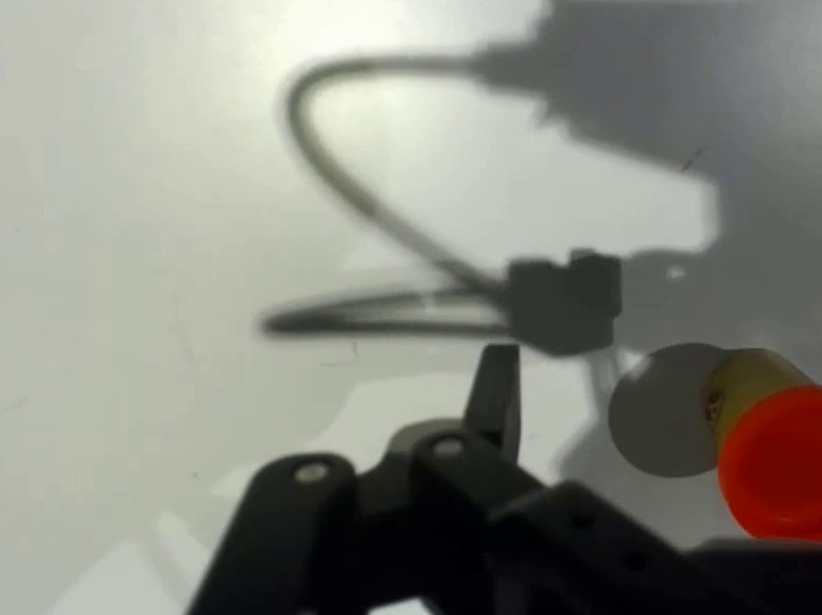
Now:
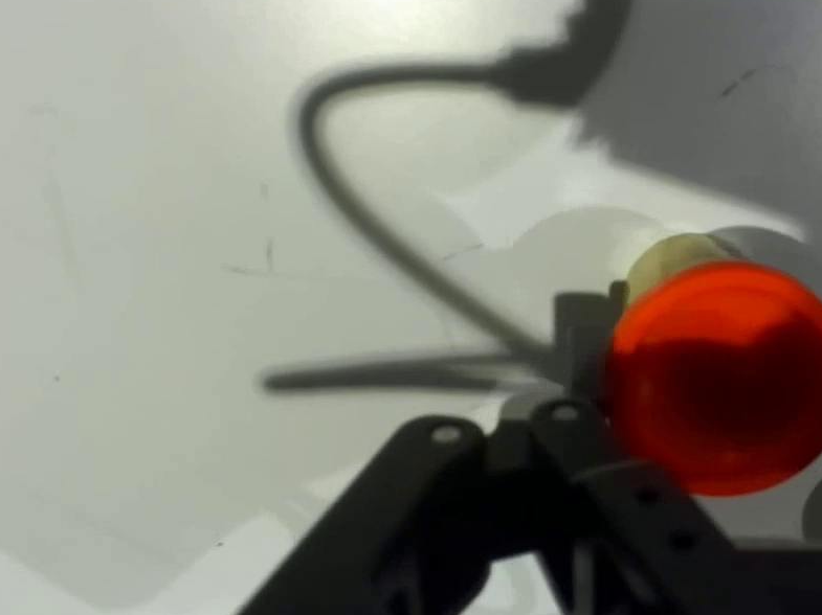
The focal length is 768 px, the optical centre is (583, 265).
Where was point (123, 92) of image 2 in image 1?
[223, 235]
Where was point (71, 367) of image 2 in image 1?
[202, 456]
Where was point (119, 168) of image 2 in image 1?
[226, 293]
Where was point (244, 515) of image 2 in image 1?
hidden
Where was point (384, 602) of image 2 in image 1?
on the gripper
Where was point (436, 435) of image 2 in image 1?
on the gripper
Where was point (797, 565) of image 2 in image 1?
on the gripper
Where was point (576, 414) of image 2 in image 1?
on the gripper
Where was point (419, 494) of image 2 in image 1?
on the gripper
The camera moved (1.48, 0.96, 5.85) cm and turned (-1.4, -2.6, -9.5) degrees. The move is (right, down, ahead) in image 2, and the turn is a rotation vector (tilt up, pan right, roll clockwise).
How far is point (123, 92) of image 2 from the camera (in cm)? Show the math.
Match in image 1: (223, 235)
Lens distortion: small
Corrected for the turn = (223, 235) rotated by (1.4, 2.6, 9.5) degrees = (275, 162)
Disparity in x = 275 - 123 = 152 px
Pixels from centre = 275 - 583 = -308 px
Depth = (focal length × move right - pixels from centre × move ahead) / disparity = (768 × 1.48 - (-308) × 5.85) / 152 = (1136.64 - (-1801.8)) / 152 = 2938.44 / 152 = 19.3 cm
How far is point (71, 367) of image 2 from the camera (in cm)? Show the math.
Match in image 1: (202, 456)
Lens distortion: small
Corrected for the turn = (202, 456) rotated by (1.4, 2.6, 9.5) degrees = (222, 372)
Disparity in x = 222 - 71 = 151 px
Pixels from centre = 222 - 583 = -361 px
Depth = (focal length × move right - pixels from centre × move ahead) / disparity = (768 × 1.48 - (-361) × 5.85) / 151 = (1136.64 - (-2111.85)) / 151 = 3248.49 / 151 = 21.5 cm
